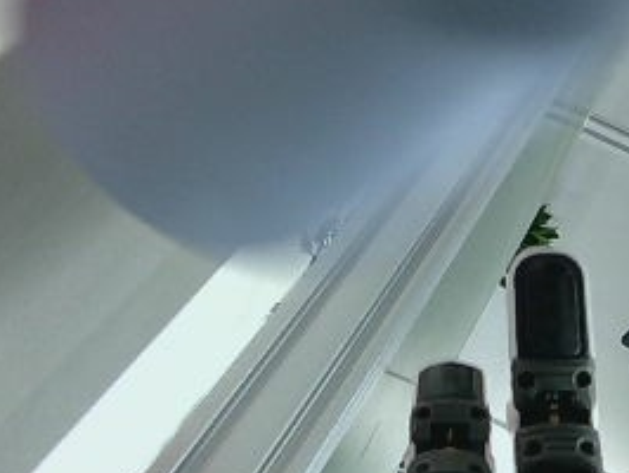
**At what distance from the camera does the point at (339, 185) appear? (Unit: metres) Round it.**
0.20 metres, roughly.

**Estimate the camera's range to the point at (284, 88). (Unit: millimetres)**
183 millimetres.

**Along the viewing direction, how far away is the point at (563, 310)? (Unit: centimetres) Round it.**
About 22 centimetres from the camera.

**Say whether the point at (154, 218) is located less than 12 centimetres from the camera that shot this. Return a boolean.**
false

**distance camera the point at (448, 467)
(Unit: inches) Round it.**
It's 8 inches away.

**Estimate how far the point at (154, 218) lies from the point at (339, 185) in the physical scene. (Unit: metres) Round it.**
Looks like 0.04 metres.

